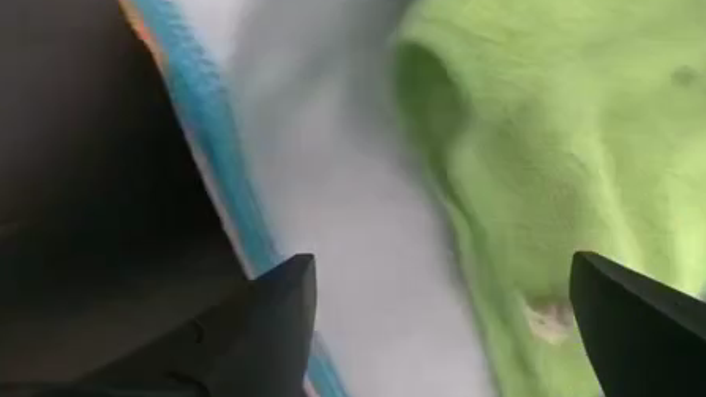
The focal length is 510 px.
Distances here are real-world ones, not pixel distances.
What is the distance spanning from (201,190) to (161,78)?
0.103 feet

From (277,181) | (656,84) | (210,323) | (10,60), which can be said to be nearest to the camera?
(210,323)

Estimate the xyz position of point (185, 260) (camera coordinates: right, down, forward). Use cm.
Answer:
(-4.6, 1.7, 14.6)

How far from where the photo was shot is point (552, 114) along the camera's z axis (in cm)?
16.6

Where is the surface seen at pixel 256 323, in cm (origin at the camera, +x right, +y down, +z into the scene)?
(-1.4, 1.8, 7.5)

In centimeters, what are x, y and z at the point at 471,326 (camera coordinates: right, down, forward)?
(4.6, 4.9, 19.5)

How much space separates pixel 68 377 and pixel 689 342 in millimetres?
143

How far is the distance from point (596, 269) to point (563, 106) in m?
0.091

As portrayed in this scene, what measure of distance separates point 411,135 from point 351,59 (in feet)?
0.106

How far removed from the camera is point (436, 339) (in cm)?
19.0

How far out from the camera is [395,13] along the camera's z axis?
16.0 centimetres

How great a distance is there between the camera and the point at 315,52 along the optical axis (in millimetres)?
155

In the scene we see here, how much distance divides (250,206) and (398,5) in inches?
3.05

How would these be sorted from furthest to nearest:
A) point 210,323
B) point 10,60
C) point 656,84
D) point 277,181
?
point 656,84 → point 277,181 → point 10,60 → point 210,323

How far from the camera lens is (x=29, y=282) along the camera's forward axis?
13.2 cm

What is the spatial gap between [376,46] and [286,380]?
0.108 m

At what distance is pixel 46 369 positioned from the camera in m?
0.137

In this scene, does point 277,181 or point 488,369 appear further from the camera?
point 488,369

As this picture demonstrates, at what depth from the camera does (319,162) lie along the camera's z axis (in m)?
0.162

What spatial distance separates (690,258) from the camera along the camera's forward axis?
0.654 ft

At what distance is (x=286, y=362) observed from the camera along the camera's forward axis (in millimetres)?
87

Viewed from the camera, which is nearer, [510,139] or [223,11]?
[223,11]

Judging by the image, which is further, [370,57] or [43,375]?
[370,57]
